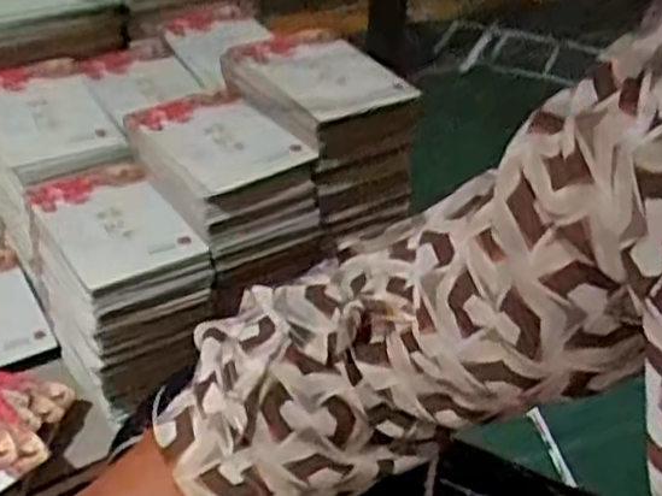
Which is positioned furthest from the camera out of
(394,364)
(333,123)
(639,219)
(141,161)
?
(141,161)

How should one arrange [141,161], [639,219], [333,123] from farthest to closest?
[141,161], [333,123], [639,219]

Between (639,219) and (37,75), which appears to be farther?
(37,75)

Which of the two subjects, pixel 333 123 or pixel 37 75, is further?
pixel 37 75

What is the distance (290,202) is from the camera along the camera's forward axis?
0.618 m

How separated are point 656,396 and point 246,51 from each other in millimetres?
442

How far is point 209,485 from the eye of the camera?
0.361 m

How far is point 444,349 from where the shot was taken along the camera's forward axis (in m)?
0.340

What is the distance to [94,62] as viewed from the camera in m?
0.750

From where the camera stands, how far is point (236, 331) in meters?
0.401

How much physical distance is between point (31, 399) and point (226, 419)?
32.7cm

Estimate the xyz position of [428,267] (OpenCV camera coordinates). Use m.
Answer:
(0.040, 0.008, 0.349)

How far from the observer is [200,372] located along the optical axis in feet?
1.260

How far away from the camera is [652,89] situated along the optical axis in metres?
0.259

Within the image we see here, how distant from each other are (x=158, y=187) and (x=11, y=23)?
216 millimetres

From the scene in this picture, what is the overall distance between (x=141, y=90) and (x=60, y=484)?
12.97 inches

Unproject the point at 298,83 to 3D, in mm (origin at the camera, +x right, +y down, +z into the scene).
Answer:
(-24, -120, 626)

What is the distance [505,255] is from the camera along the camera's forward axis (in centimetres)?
30.5

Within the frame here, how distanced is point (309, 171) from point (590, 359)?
1.076 ft

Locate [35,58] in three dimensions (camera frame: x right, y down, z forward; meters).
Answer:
(-0.250, -0.161, 0.727)

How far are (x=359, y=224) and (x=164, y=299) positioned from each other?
0.544ft

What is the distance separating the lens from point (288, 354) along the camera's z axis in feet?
1.248

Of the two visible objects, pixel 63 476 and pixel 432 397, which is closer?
pixel 432 397
